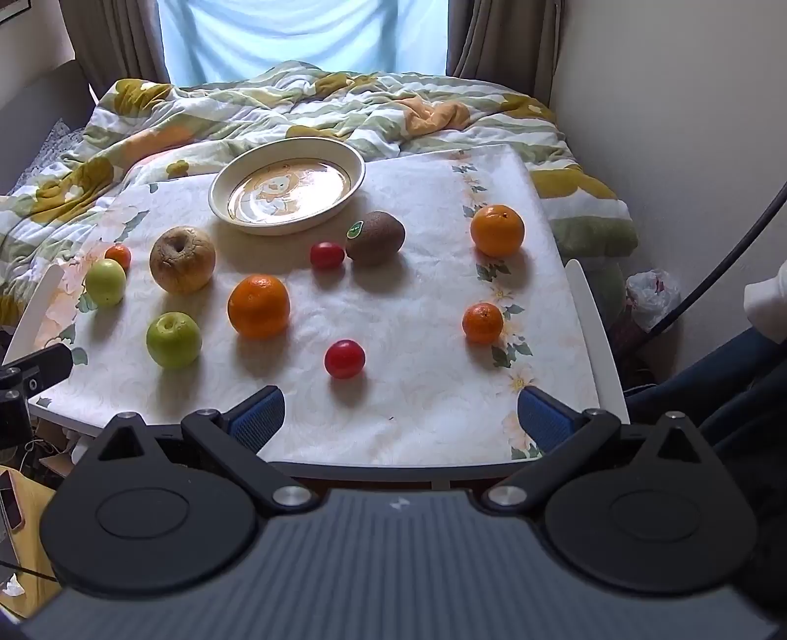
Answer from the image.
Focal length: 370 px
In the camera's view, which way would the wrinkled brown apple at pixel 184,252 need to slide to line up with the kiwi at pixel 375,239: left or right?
right
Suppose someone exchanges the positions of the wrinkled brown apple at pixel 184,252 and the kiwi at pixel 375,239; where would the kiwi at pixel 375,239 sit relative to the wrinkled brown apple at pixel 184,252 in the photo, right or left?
left
